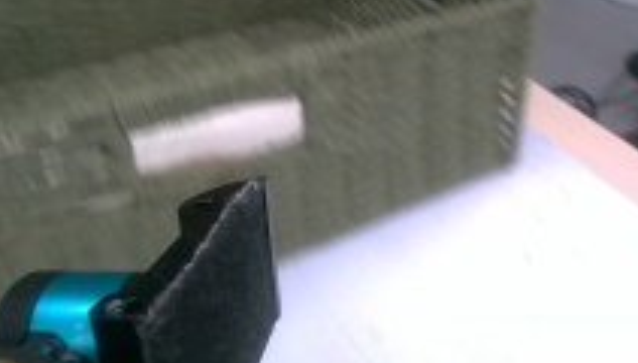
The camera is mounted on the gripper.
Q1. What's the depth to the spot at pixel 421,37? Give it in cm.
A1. Around 34 cm

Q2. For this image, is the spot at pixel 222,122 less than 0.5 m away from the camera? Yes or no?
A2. Yes

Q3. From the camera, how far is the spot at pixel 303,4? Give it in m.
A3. Around 0.59 m

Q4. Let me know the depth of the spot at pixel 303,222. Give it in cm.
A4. Around 37 cm

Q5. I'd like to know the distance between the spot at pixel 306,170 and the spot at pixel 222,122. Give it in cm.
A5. Around 6 cm

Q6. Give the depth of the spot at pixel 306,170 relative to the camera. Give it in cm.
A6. Around 35 cm

